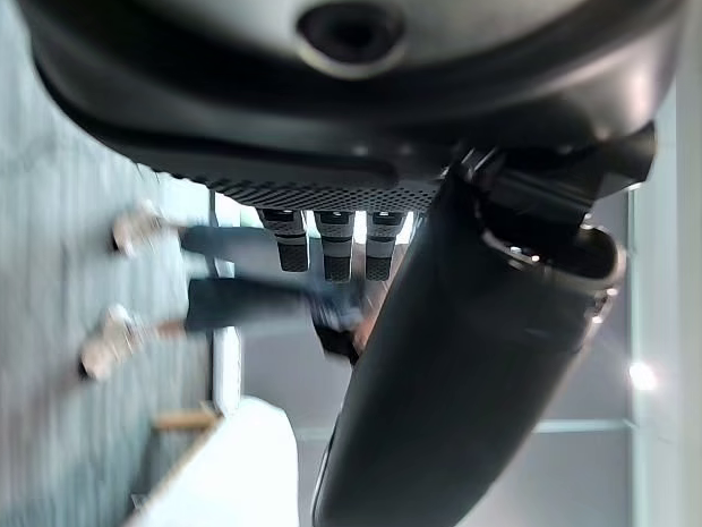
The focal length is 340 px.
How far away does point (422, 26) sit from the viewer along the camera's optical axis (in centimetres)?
5.5

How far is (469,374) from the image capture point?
0.073 metres

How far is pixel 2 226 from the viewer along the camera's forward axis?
0.849m

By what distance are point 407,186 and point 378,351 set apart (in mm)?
42

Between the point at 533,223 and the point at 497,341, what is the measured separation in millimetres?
25

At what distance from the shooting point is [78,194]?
3.550 ft

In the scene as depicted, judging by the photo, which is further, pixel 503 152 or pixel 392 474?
pixel 392 474

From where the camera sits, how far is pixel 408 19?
0.180ft

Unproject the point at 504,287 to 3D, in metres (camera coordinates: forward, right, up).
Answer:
(0.066, 0.030, -0.005)

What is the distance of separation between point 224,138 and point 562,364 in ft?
0.269

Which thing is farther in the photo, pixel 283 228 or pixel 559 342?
pixel 283 228

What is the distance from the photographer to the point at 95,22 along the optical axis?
5.8cm

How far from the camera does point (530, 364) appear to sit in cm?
7.1

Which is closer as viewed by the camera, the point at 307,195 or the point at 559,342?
the point at 559,342

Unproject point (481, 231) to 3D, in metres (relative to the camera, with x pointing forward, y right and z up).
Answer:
(0.066, 0.026, 0.006)

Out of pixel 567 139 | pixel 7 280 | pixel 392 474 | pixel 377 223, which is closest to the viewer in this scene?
pixel 567 139

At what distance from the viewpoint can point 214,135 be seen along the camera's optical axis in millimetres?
65

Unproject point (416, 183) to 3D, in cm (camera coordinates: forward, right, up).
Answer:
(8.6, 1.6, 2.0)

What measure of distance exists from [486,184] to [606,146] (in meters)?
0.022

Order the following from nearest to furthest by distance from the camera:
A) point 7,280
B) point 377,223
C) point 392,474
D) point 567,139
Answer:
1. point 567,139
2. point 392,474
3. point 377,223
4. point 7,280

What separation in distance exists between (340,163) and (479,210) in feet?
0.096

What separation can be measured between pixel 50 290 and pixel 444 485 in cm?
122.7

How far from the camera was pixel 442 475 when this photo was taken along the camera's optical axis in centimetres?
8.5
